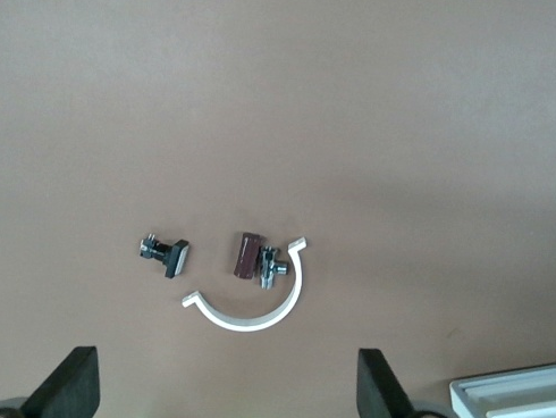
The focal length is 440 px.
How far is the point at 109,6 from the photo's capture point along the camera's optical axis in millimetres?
555

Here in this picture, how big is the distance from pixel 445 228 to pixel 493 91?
19.6 cm

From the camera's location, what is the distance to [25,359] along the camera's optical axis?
659 mm

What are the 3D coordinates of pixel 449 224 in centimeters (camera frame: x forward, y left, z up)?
(63.7, -24.4, -2.2)

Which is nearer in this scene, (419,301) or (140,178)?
(140,178)

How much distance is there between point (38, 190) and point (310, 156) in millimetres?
387

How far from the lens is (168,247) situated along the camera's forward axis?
0.618 meters

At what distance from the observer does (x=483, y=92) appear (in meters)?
0.598

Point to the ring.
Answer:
[249,327]

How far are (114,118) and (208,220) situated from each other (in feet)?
0.624

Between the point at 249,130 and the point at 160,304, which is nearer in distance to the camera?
the point at 249,130

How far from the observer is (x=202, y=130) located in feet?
1.950

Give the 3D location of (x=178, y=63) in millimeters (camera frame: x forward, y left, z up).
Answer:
(574, 132, 193)

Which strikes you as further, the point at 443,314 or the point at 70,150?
the point at 443,314

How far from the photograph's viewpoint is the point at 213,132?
0.596 metres

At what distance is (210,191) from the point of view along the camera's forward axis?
0.613 metres

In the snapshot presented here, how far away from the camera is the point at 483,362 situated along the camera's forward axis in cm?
68.7

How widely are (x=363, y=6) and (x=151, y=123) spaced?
0.318 meters
